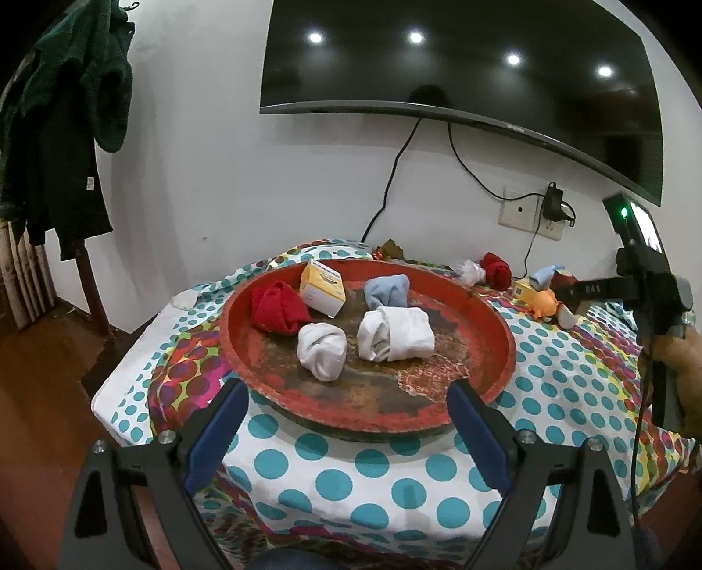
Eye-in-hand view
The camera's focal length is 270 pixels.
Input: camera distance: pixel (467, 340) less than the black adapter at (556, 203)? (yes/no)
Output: yes
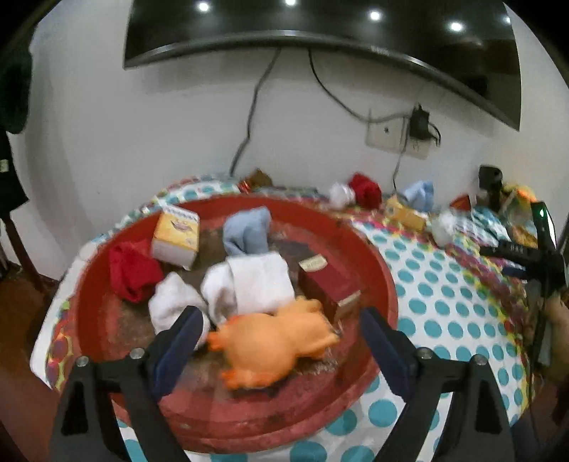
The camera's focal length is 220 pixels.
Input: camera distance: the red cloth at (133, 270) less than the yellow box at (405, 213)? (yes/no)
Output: yes
